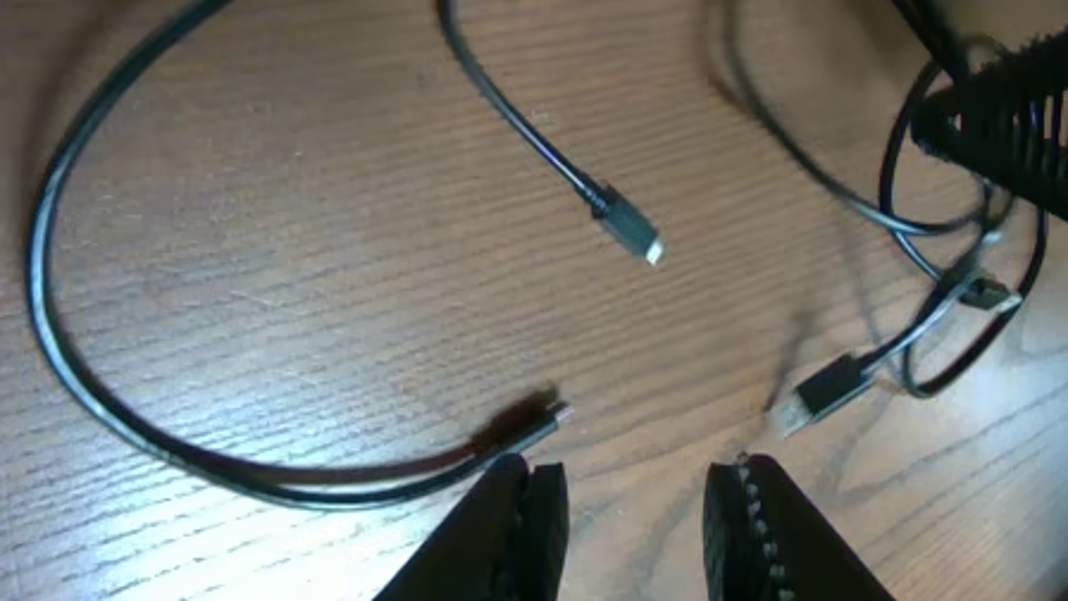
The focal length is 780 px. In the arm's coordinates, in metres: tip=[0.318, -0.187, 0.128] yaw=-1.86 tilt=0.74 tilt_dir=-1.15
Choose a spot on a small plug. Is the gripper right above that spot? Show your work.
Small plug: pixel (618, 215)
Spot straight below the gripper: (344, 346)
Gap right in the picture ~ 0.083 m
Gap up in the picture ~ 0.036 m
Picture right, in the arm's axes = (cos(yaw), sin(yaw)) = (cos(-1.86), sin(-1.86)) = (-0.285, -0.958)
Picture up, in the arm's axes = (-sin(yaw), cos(yaw)) = (0.958, -0.285)
Move = gap right * picture right + gap up * picture up = 0.083 * (-0.285, -0.958) + 0.036 * (0.958, -0.285) = (0.011, -0.090) m
Target = tip + move = (0.318, -0.187) + (0.011, -0.090) = (0.329, -0.277) m
Distance to move = sqrt(0.011**2 + (-0.090)**2) = 0.091 m
Lined up (within 0.02 m)? 0.091 >= 0.02, so no
